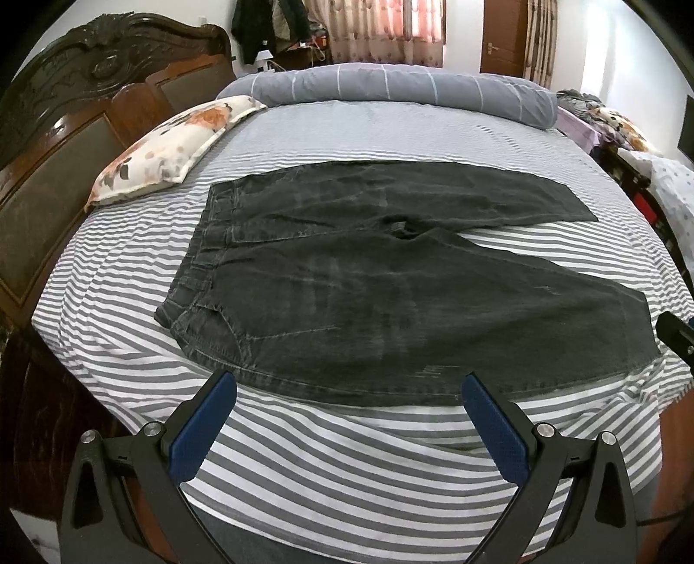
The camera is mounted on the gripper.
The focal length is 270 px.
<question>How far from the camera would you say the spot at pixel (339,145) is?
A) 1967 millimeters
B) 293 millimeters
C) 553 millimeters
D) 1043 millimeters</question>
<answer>C) 553 millimeters</answer>
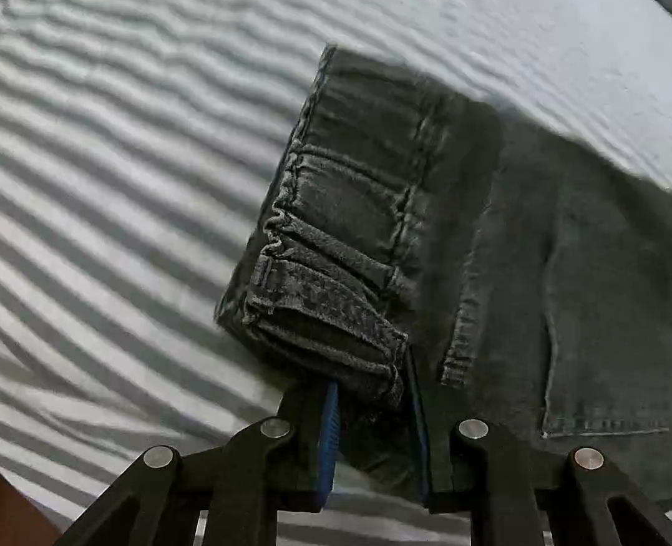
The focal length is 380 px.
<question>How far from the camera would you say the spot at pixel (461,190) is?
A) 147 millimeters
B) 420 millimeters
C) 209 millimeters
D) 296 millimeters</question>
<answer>A) 147 millimeters</answer>
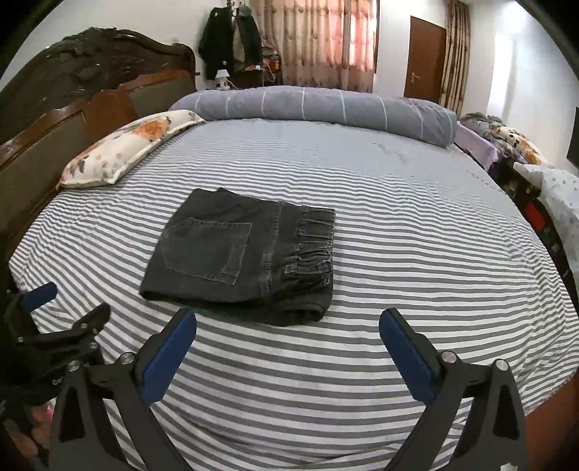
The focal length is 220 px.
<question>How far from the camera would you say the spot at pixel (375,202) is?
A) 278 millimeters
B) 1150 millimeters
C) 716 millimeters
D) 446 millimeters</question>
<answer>D) 446 millimeters</answer>
